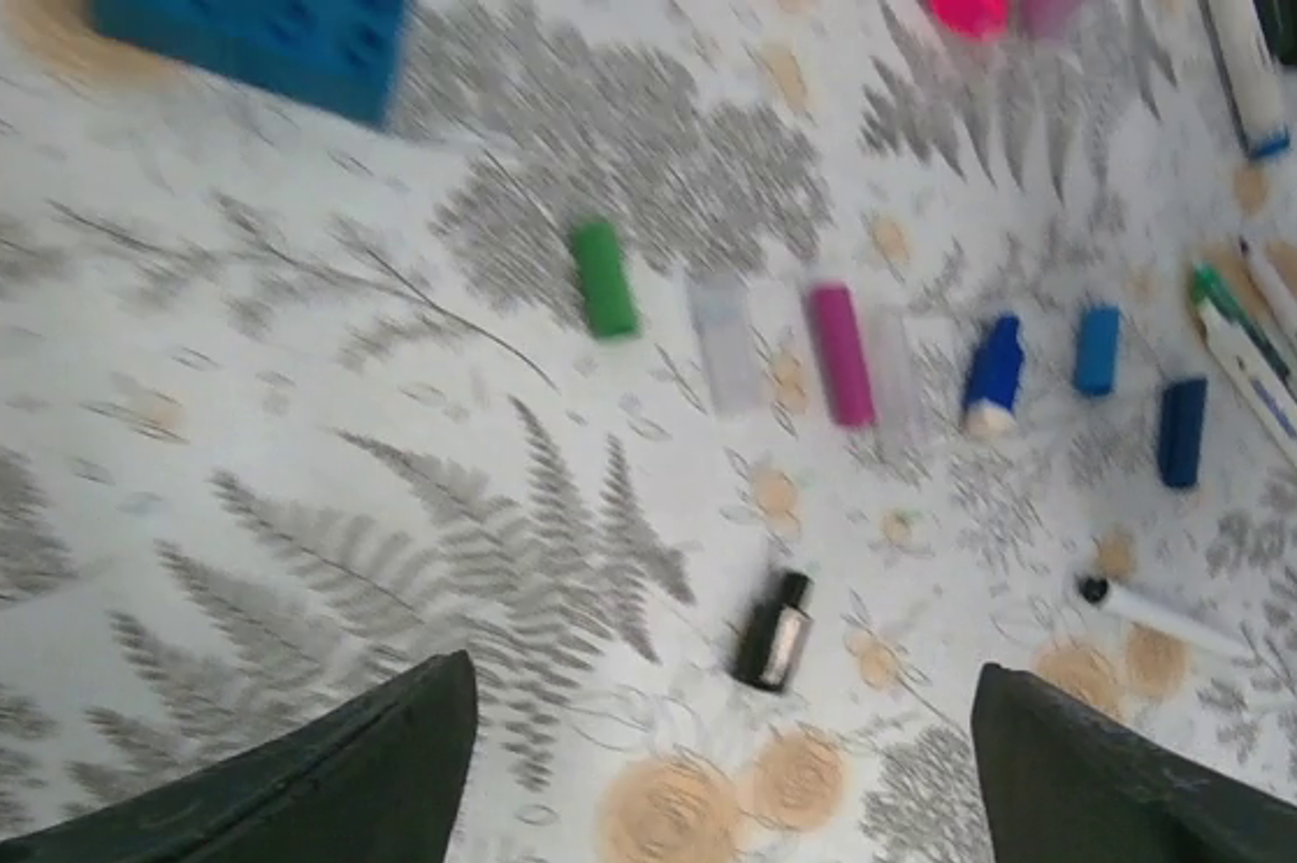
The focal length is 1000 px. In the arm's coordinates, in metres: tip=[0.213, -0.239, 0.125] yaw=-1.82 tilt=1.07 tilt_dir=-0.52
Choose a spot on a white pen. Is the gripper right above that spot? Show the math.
White pen: pixel (1107, 597)
Going straight down, the gripper lands at: (524, 695)
Error right in the picture ≈ 0.198 m
Error up in the picture ≈ 0.034 m
Picture right, in the arm's axes = (cos(yaw), sin(yaw)) = (cos(-1.82), sin(-1.82)) = (-0.247, -0.969)
Picture up, in the arm's axes = (-sin(yaw), cos(yaw)) = (0.969, -0.247)
Move = error right × picture right + error up × picture up = 0.198 × (-0.247, -0.969) + 0.034 × (0.969, -0.247) = (-0.016, -0.200) m
Goal = tip + move = (0.213, -0.239) + (-0.016, -0.200) = (0.197, -0.439) m
Distance to move = √((-0.016)² + (-0.200)²) = 0.201 m
Lined up (within 0.02 m)? 0.201 ≥ 0.02, so no
